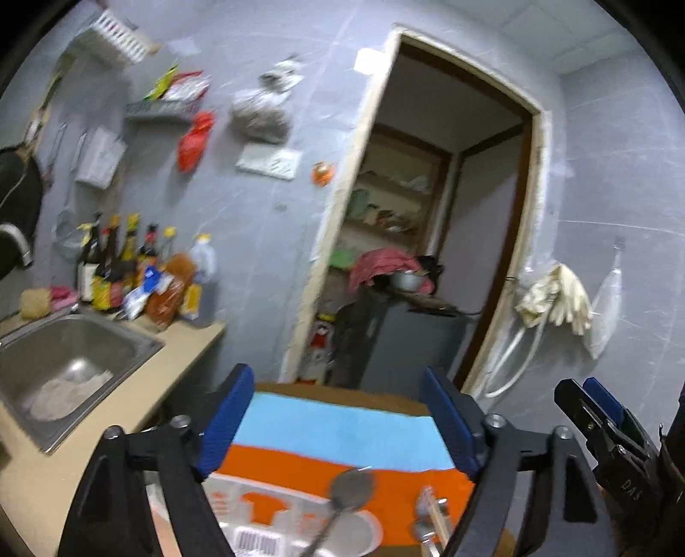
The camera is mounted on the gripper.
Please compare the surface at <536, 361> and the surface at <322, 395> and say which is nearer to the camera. The surface at <322, 395>.
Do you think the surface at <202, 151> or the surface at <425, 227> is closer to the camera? The surface at <202, 151>.
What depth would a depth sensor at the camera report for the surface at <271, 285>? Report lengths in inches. 29.6 inches.
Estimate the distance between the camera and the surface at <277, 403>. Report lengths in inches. 18.2 inches.
